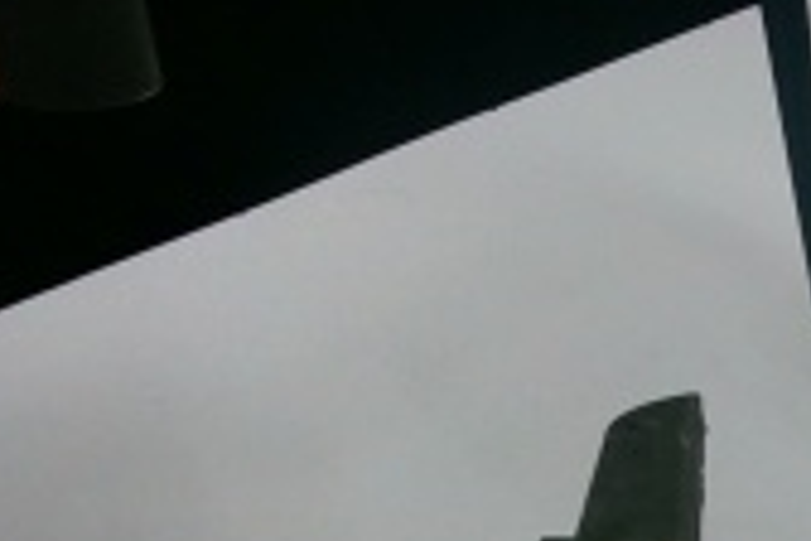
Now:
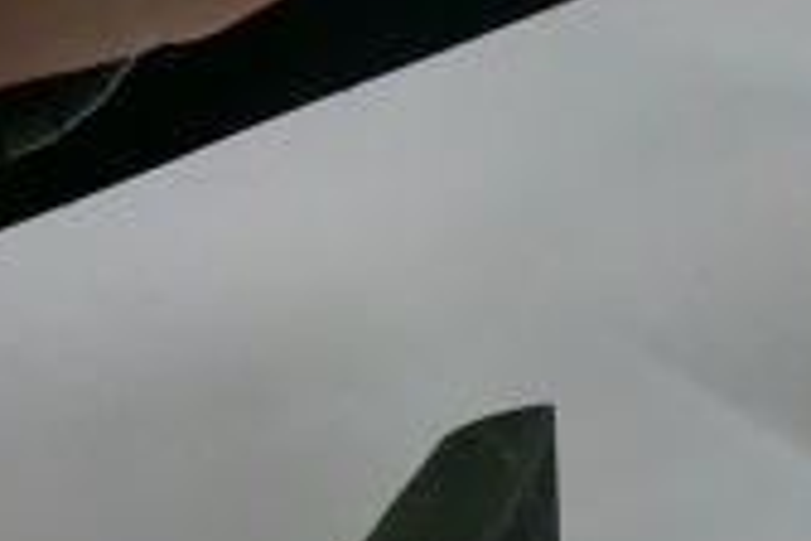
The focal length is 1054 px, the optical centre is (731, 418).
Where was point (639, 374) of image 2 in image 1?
[796, 399]
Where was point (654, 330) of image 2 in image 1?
[808, 356]
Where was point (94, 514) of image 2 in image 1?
[280, 513]
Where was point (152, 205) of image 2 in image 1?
[317, 216]
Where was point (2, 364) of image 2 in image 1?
[187, 366]
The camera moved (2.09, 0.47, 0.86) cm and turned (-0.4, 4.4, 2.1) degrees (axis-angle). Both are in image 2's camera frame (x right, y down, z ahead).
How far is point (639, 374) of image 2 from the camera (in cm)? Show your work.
Same point in image 1: (796, 399)
Lens distortion: small
With the camera's turn undone = (796, 399) rotated by (0.4, -4.4, -2.1) degrees = (714, 391)
Parallax in x = 714 - 639 = 75 px
Pixels from centre = 714 - 731 = -17 px
Depth = (focal length * move right - pixels from centre * move ahead) / parallax = (1054 * 2.09 - (-17) * 0.86) / 75 = (2202.86 - (-14.62)) / 75 = 2217.48 / 75 = 29.6 cm
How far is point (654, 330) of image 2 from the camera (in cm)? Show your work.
Same point in image 1: (808, 356)
Lens distortion: small
With the camera's turn undone = (808, 356) rotated by (0.4, -4.4, -2.1) degrees = (725, 347)
Parallax in x = 725 - 654 = 71 px
Pixels from centre = 725 - 731 = -6 px
Depth = (focal length * move right - pixels from centre * move ahead) / parallax = (1054 * 2.09 - (-6) * 0.86) / 71 = (2202.86 - (-5.16)) / 71 = 2208.02 / 71 = 31.1 cm
